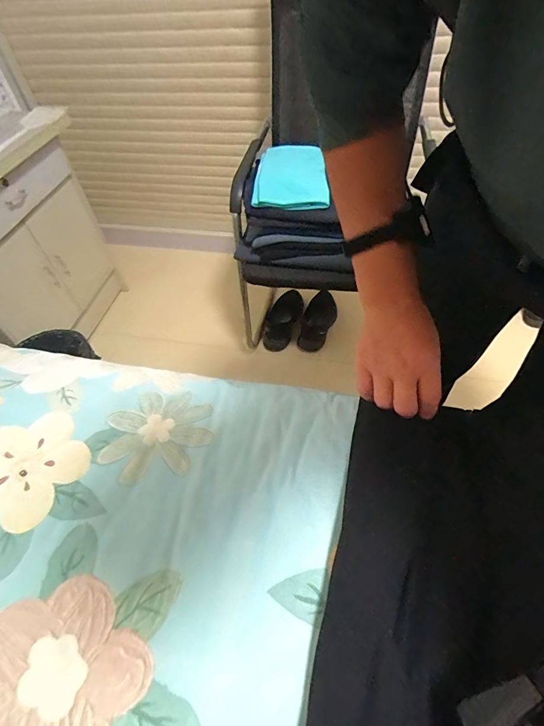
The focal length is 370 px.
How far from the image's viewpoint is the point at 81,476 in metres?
0.494

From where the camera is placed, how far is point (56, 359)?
2.188ft

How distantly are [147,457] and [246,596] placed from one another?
8.56 inches

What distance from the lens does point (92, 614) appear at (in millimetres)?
399

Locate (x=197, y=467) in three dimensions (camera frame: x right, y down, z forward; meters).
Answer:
(-0.100, 0.138, 0.489)

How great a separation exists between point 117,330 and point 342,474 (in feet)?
4.235

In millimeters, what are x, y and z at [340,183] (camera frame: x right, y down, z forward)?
(80, -208, 427)

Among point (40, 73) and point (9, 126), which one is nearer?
point (9, 126)

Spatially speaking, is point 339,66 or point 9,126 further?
point 9,126

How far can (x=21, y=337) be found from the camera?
46.73 inches

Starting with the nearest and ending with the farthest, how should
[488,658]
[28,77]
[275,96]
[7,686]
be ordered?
[488,658] → [7,686] → [275,96] → [28,77]

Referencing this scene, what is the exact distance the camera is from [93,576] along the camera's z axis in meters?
0.421

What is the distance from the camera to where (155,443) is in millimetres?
516

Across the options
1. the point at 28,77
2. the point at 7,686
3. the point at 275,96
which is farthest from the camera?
the point at 28,77

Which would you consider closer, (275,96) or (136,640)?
(136,640)

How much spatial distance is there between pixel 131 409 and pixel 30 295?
851mm

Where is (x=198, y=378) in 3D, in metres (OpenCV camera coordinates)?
(-0.125, 0.026, 0.627)

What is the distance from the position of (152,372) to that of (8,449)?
231 millimetres

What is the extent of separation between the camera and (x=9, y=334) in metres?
1.147

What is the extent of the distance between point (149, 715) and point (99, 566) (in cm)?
15.0

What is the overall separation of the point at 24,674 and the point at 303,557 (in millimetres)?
305

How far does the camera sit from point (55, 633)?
1.283 feet

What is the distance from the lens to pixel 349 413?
1.763 ft
